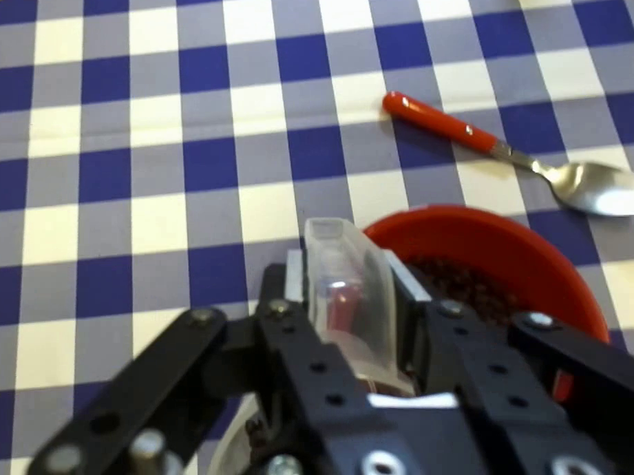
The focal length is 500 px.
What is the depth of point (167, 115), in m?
0.399
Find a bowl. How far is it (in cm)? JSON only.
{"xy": [456, 233], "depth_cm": 32.0}
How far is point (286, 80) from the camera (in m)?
0.403
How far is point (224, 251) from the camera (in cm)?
36.3
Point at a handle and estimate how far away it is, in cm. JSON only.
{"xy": [400, 105], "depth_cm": 37.8}
